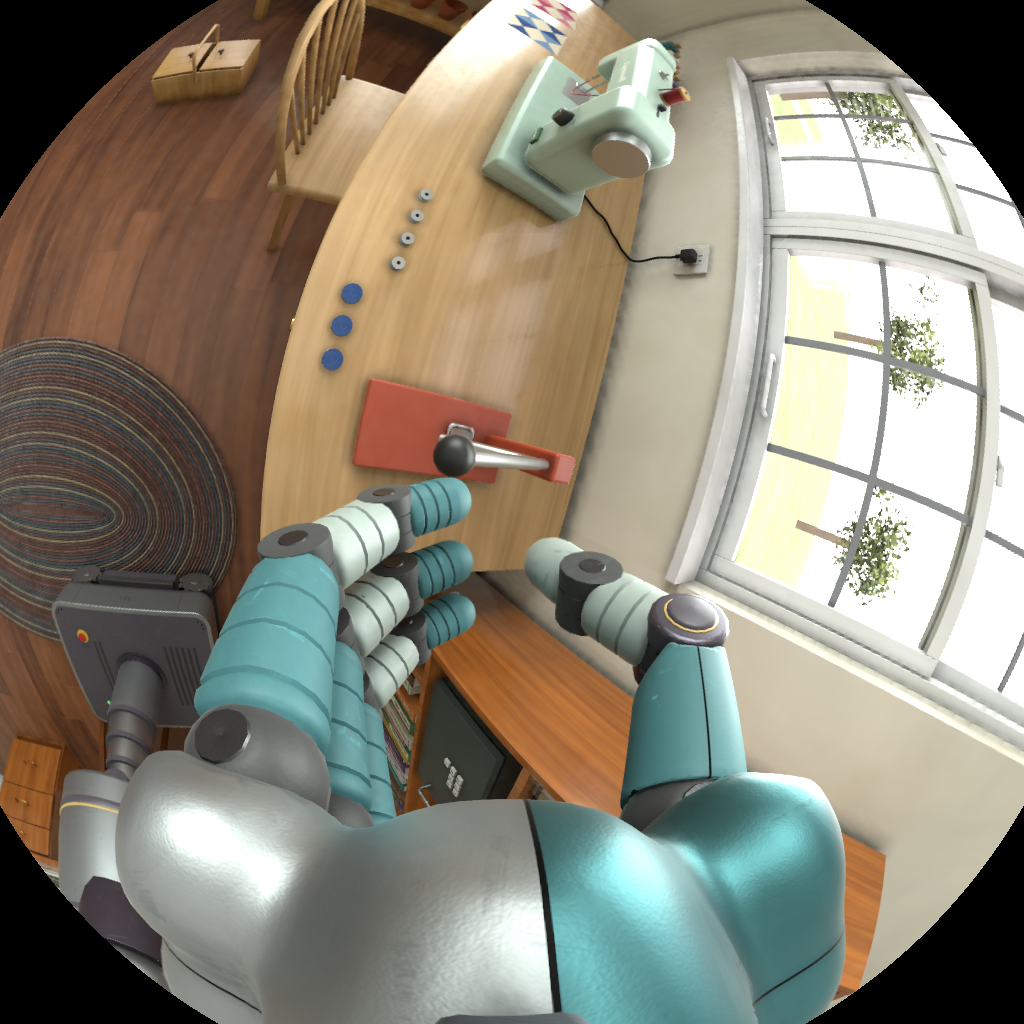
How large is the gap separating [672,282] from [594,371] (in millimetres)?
288

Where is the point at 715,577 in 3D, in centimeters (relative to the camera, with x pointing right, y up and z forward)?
(40.7, -13.1, 62.4)

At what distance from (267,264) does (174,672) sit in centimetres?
135.4

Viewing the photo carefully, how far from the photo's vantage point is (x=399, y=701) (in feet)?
2.921

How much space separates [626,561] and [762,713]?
41.5 cm

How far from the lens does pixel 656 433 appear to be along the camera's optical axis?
66.6 cm

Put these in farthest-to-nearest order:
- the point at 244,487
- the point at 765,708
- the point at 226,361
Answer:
the point at 244,487, the point at 226,361, the point at 765,708

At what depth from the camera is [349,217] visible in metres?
0.348

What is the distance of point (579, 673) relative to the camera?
0.685 metres

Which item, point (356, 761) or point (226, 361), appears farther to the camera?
point (226, 361)

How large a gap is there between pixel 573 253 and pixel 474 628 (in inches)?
32.97

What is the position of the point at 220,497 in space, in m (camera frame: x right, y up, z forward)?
(-0.977, 0.049, 0.912)

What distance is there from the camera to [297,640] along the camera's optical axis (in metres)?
0.067

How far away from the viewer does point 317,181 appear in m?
0.456

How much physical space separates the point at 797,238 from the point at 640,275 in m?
0.414

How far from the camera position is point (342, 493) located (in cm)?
49.5

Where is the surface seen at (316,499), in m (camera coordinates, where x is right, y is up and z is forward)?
(-0.290, 0.019, 0.473)

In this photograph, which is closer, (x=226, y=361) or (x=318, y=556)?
(x=318, y=556)

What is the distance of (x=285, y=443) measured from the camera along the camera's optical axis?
1.378ft

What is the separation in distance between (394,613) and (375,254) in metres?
0.507

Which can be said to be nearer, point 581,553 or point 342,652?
point 342,652

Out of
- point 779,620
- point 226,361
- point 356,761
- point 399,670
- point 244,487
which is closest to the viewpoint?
point 356,761

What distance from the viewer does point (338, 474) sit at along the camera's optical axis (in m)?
0.483
